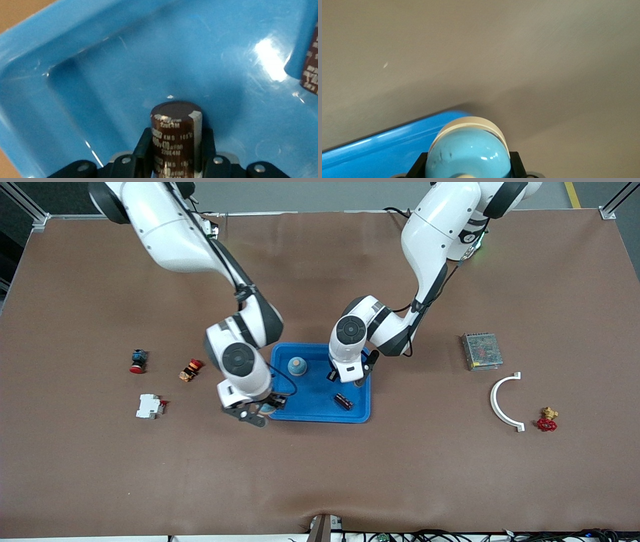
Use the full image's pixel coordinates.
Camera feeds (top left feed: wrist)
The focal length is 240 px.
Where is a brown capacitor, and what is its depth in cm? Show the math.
Location: (172, 147)
Edges: (153, 148), (200, 148)
Apparent size = 200 − 153 = 47 px
True size ≈ 2.7 cm
Depth = focal length × true size / apparent size = 240 × 2.7 / 47 = 13.8 cm
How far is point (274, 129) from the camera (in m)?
0.15
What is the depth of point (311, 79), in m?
0.12
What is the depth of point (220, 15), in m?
0.14
